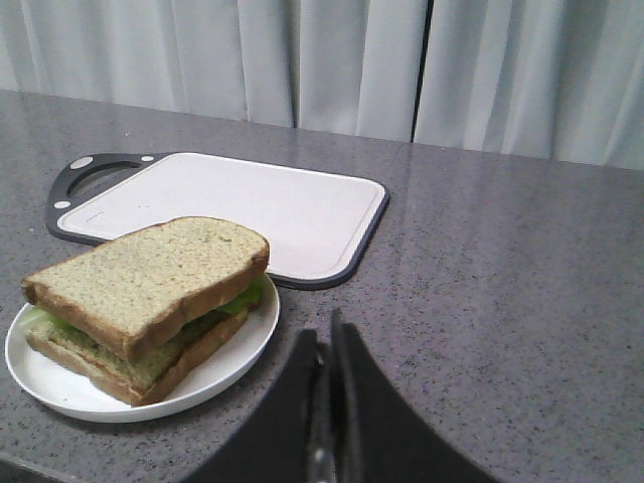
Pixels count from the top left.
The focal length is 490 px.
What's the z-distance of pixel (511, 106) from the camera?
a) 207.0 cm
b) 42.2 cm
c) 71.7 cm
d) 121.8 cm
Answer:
c)
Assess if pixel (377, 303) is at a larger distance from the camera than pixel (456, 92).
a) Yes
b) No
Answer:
b)
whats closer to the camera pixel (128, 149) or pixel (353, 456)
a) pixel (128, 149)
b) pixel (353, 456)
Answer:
b)
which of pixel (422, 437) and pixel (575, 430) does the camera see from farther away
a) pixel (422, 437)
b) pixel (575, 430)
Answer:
b)
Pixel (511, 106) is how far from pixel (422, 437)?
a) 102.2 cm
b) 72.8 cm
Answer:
b)
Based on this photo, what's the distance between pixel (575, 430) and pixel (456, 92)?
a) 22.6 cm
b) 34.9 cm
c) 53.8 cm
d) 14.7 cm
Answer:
c)
